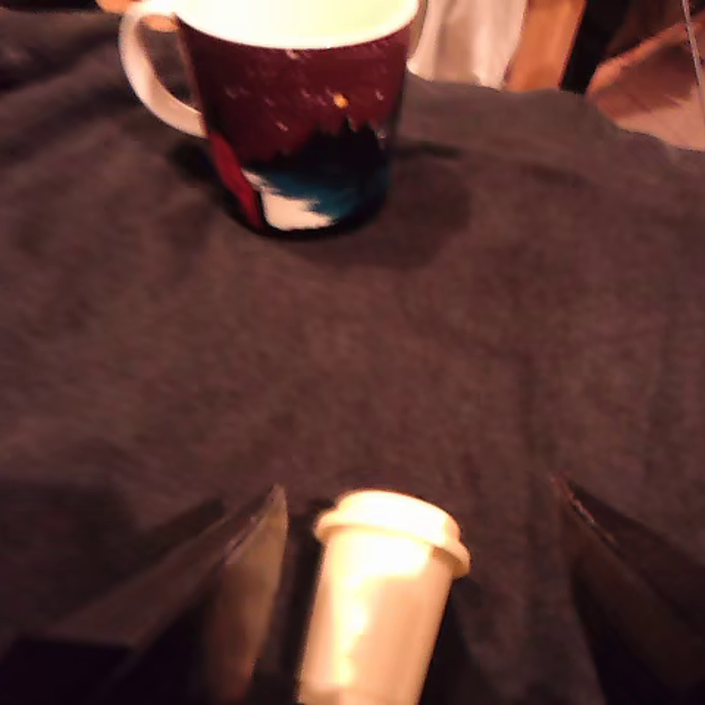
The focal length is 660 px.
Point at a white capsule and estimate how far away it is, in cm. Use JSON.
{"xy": [375, 602], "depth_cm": 14.1}
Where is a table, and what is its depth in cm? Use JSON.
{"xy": [622, 338], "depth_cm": 22.9}
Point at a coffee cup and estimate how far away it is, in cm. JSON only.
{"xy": [297, 125], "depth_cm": 22.0}
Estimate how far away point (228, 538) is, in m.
0.105
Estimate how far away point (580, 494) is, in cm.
12.2
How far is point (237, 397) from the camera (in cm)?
20.1
